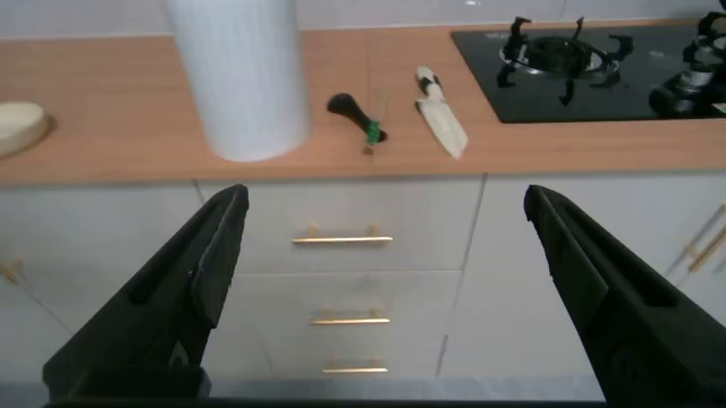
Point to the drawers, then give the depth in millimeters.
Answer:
(340,278), 654 millimeters

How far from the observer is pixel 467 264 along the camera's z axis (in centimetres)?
62.6

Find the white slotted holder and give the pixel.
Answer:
(238, 74)

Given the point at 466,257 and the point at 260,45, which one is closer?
the point at 260,45

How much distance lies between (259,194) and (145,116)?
0.811 feet

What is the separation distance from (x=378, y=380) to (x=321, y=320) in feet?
1.204

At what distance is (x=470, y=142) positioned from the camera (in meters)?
0.504

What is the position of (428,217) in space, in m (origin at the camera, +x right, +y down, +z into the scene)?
(0.100, 0.021, 0.553)

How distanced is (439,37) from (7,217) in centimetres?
85.4

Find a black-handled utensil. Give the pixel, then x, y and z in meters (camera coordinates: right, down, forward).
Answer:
(354, 113), at (-0.010, -0.131, 0.543)

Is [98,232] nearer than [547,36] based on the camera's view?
Yes

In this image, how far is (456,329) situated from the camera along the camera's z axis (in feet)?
2.509

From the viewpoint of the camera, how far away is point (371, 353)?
0.839 metres

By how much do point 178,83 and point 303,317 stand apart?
0.508m

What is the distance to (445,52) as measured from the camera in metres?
0.748

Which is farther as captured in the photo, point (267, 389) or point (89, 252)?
point (267, 389)

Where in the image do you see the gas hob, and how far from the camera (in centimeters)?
(568, 64), 66.1 centimeters

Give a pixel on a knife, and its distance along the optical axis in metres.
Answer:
(441, 112), 0.540 metres

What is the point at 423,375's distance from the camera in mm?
920

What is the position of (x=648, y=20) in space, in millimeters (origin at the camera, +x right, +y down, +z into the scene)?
(670, -426, 851)

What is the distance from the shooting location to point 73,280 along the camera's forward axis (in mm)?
687

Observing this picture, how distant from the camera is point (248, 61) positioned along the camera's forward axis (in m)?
0.415
